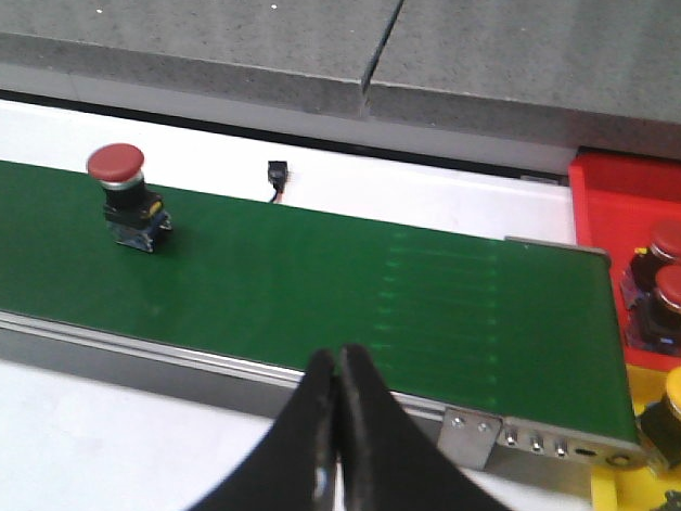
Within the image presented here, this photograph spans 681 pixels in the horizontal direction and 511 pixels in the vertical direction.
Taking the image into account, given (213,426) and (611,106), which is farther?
(611,106)

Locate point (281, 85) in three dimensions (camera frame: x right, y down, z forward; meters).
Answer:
(-0.062, -0.178, 0.555)

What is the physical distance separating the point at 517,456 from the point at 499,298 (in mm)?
108

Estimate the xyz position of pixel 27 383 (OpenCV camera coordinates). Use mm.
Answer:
(-238, 97, 409)

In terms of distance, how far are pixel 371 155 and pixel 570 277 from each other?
28.4 cm

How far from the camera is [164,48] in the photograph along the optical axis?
0.573 metres

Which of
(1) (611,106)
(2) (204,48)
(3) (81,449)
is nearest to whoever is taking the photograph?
(3) (81,449)

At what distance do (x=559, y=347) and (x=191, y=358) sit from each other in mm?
240

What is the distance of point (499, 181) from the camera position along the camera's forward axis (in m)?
0.573

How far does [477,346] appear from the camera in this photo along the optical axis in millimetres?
351

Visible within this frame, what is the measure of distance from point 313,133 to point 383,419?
1.816ft

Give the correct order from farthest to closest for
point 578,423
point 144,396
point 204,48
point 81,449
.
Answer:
point 204,48 → point 144,396 → point 81,449 → point 578,423

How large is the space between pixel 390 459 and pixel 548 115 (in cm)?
50.6

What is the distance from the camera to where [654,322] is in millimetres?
398

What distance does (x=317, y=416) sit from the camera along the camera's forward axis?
85 millimetres

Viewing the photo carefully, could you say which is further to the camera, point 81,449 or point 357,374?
point 81,449

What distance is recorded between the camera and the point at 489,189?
0.565m

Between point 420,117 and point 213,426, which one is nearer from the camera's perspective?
point 213,426

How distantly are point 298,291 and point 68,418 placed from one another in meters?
0.191

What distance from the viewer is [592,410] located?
322 millimetres

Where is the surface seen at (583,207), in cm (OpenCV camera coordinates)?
(22.6, -4.5, 50.2)

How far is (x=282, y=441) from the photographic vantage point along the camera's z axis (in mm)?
78

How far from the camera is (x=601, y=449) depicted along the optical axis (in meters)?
0.311
